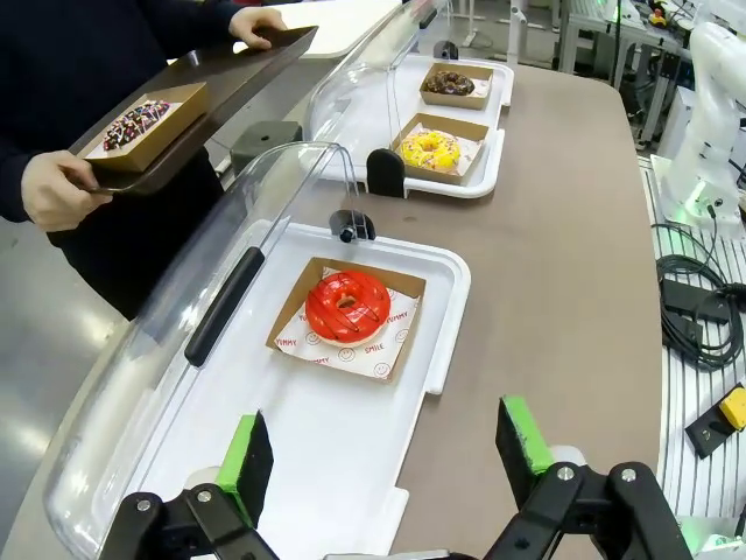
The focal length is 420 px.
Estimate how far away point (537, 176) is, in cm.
61.2
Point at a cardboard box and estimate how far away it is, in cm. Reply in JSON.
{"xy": [182, 113], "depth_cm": 39.0}
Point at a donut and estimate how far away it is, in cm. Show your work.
Location: (347, 306)
Opposite edges: (305, 308), (389, 308)
Apparent size = 389 - 305 = 84 px
Real size ≈ 9.1 cm
Distance from the camera = focal length · real size / apparent size = 420 · 9.1 / 84 = 45.5 cm
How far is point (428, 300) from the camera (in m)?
0.477
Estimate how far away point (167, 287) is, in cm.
32.5
